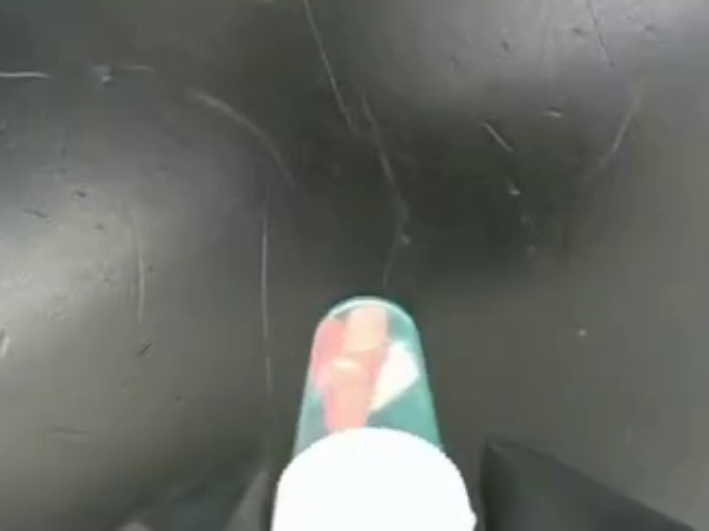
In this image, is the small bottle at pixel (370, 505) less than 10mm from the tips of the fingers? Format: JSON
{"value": false}

